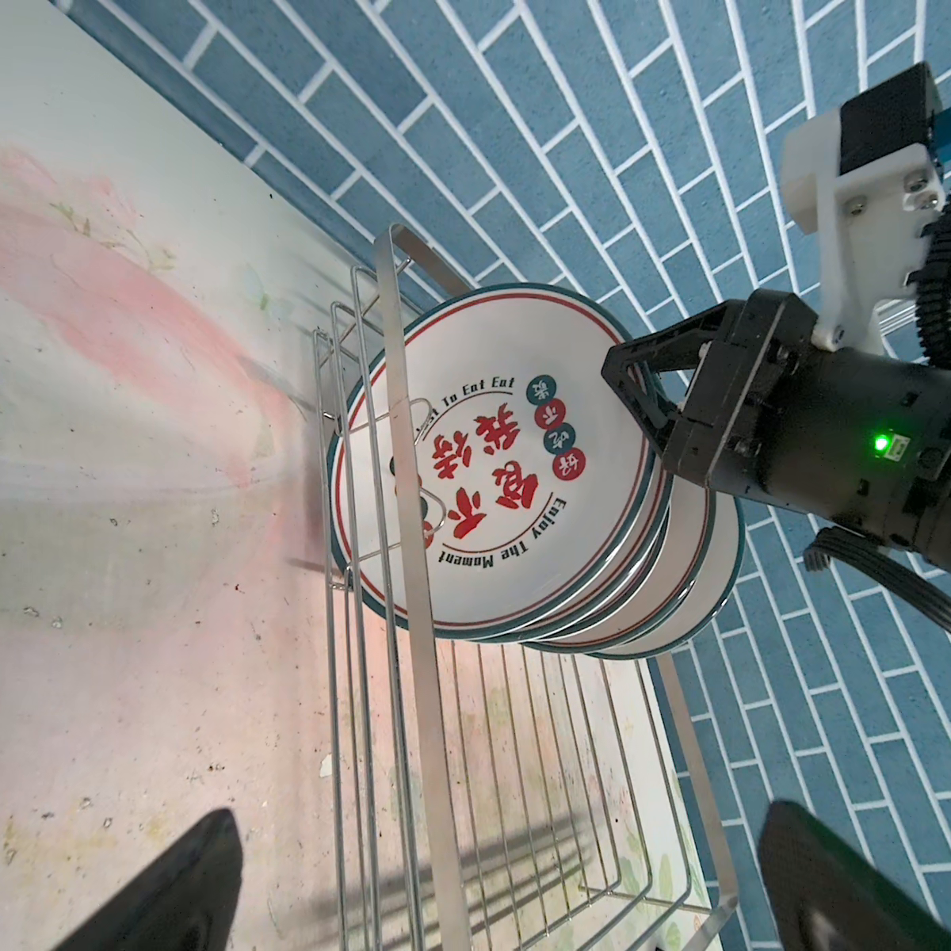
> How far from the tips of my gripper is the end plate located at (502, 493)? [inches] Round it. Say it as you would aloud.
nine inches
